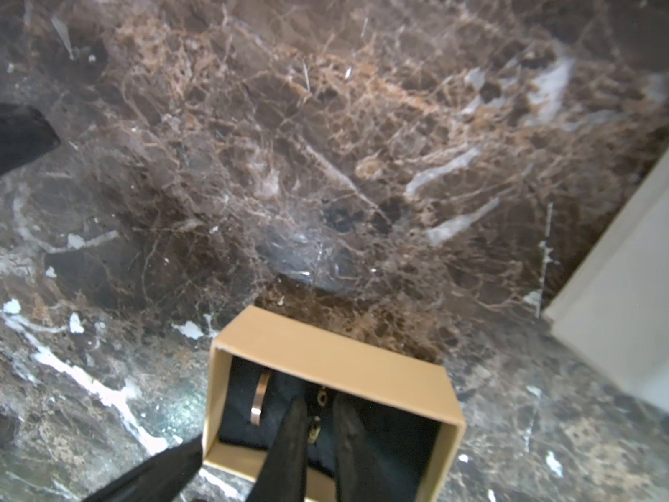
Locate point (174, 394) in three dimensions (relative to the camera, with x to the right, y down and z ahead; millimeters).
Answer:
(-75, 63, 127)

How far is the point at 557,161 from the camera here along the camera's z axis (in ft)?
0.282

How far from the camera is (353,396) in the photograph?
3.63 inches

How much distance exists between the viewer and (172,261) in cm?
11.2

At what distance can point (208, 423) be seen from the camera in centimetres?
9.4

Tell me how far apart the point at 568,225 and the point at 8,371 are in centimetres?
26.3

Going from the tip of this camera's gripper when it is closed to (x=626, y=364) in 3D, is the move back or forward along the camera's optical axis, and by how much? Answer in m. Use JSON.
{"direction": "back", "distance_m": 0.033}

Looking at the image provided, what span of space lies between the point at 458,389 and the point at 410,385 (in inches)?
1.13

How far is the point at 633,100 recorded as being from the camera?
3.16 inches

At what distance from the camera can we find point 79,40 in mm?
99

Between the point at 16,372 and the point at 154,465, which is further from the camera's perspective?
the point at 16,372

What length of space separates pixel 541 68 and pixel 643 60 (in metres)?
0.024

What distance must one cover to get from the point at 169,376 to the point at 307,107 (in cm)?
12.4

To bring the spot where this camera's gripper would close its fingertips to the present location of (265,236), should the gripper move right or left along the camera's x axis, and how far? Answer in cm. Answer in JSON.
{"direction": "left", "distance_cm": 2.1}

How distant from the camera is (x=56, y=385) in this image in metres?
0.139

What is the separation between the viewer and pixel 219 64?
0.093 metres

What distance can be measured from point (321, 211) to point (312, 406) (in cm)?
6.3

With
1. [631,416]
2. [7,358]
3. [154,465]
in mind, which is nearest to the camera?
[154,465]

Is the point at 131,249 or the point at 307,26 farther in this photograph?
the point at 131,249

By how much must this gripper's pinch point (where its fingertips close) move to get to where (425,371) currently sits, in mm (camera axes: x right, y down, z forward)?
(35, -12, 2)

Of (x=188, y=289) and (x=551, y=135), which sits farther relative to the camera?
(x=188, y=289)

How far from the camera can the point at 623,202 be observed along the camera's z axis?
0.086m

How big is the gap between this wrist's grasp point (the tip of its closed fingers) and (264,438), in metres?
0.025

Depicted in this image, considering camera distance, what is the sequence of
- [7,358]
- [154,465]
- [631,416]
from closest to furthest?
[154,465]
[631,416]
[7,358]

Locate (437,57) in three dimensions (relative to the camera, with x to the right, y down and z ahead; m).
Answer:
(0.030, -0.053, 0.084)

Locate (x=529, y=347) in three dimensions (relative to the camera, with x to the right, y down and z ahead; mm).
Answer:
(65, 30, 99)
